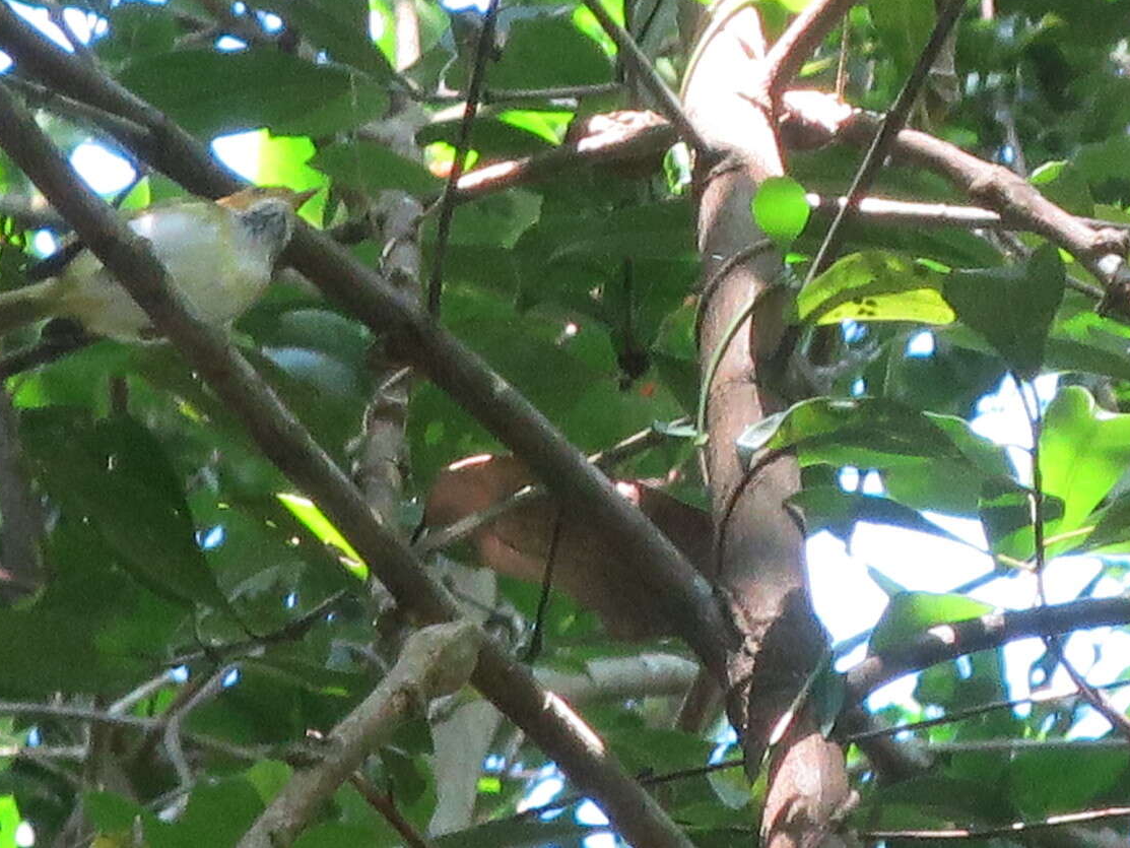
Estimate the distance between the camera and the green leaf located at (253, 91). 93.0 centimeters
